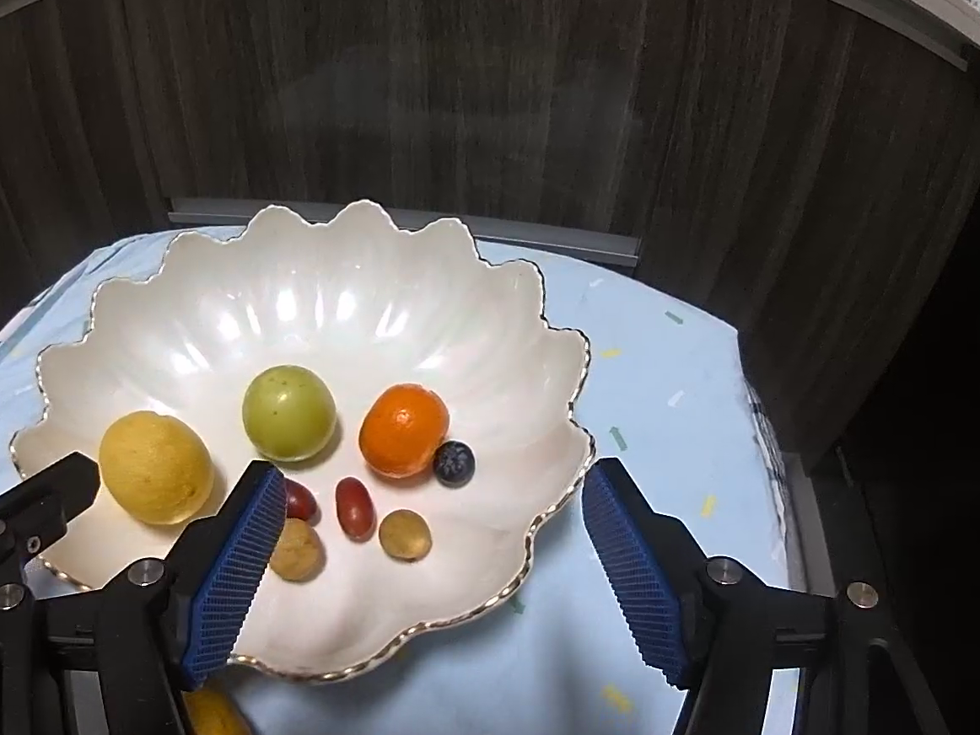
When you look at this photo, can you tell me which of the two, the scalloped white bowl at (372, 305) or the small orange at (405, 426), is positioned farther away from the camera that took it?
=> The scalloped white bowl.
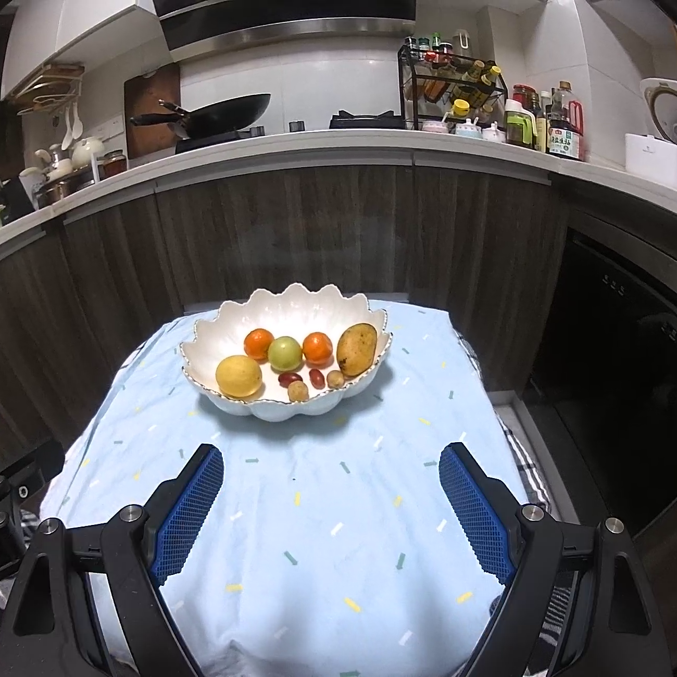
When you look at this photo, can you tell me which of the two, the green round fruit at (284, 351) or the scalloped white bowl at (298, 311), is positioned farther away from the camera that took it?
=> The scalloped white bowl.
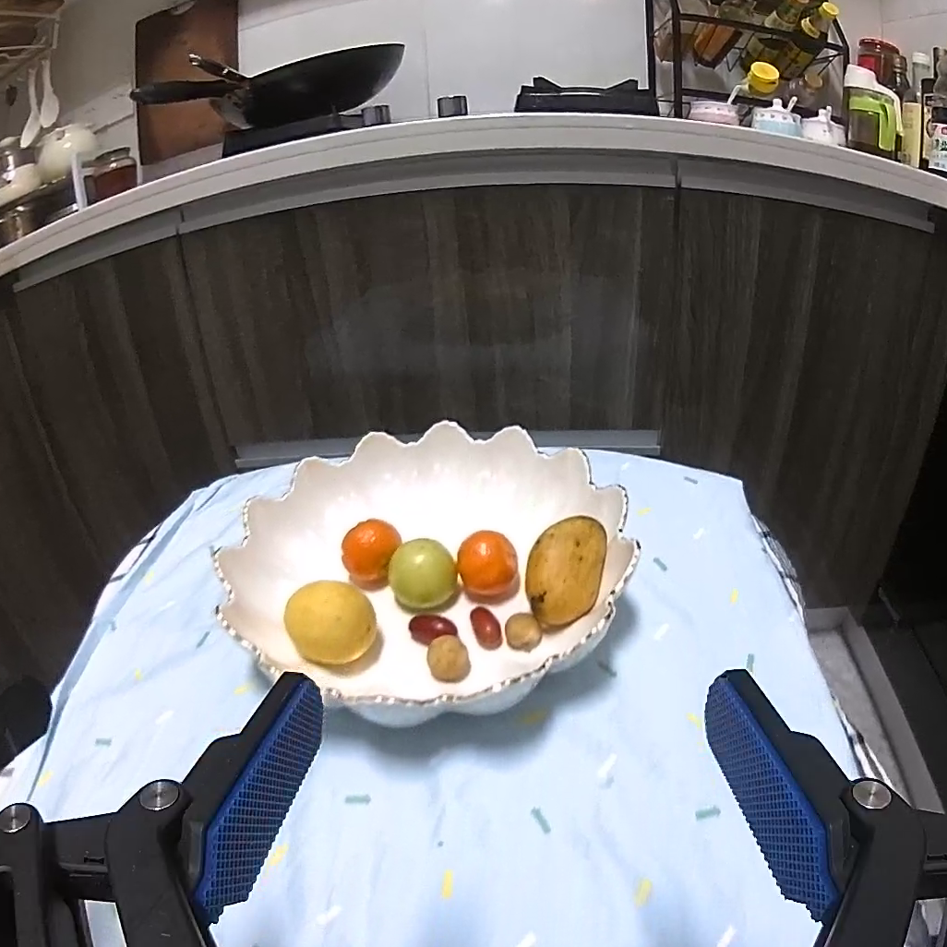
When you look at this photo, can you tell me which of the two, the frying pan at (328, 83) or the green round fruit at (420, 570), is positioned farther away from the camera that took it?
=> The frying pan.
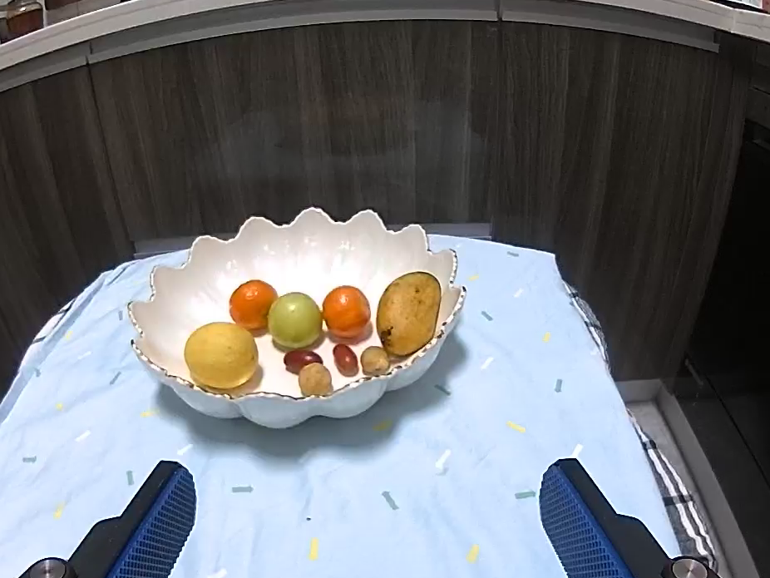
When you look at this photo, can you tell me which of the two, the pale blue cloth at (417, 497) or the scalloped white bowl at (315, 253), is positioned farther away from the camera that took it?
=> The scalloped white bowl.
